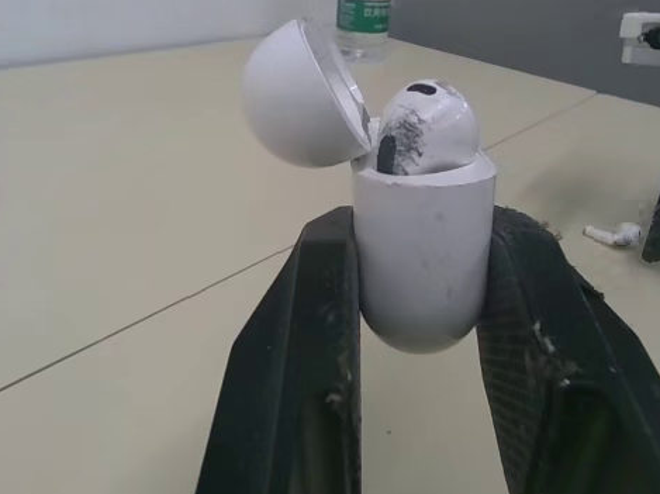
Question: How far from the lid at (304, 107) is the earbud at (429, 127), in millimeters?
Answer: About 17 mm apart.

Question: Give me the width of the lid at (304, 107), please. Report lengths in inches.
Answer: Looks like 0.6 in.

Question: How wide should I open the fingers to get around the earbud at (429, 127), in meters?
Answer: Looks like 0.013 m.

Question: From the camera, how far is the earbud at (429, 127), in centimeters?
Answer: It's roughly 7.4 cm from the lens.

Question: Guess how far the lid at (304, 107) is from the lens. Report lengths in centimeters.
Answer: 7.5 cm, roughly.

